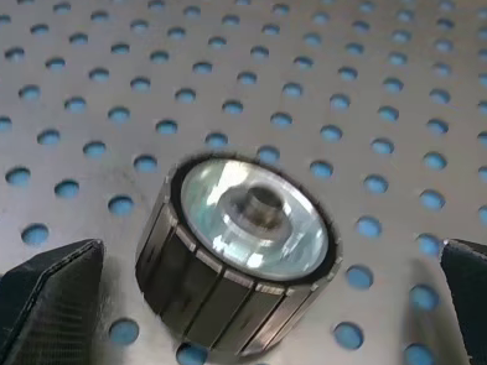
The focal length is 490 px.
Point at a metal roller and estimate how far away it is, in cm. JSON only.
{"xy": [241, 249], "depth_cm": 8.7}
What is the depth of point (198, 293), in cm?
8.8
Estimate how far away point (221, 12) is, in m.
0.181
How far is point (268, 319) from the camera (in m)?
0.089
